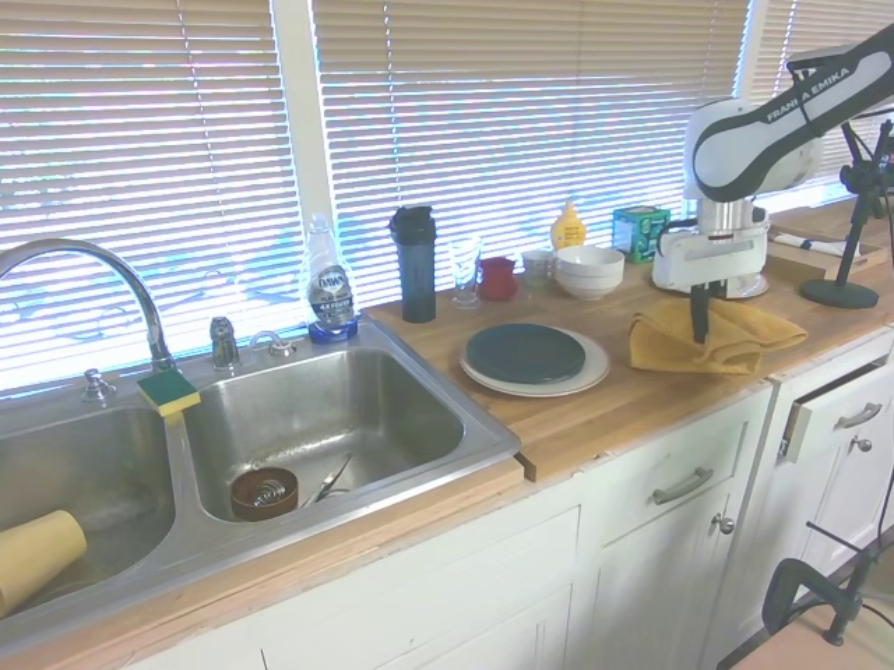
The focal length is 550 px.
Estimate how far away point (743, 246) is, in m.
0.849
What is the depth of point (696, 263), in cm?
81.6
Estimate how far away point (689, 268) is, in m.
0.813
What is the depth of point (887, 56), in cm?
53.8
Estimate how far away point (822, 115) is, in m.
0.586
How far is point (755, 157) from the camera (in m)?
0.642
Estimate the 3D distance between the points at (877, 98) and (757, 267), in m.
0.343
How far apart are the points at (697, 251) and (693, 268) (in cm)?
2.5
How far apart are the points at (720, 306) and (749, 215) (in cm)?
14.2
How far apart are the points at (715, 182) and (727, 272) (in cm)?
21.2
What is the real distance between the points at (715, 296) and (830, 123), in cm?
31.6
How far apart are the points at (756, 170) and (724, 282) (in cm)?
24.4
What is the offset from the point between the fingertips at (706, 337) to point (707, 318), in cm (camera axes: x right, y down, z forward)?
-0.9, -2.8, -2.3
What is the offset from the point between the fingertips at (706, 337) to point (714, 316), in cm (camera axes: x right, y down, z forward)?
0.5, -3.3, -1.8
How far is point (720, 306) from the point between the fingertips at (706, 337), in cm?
5.3
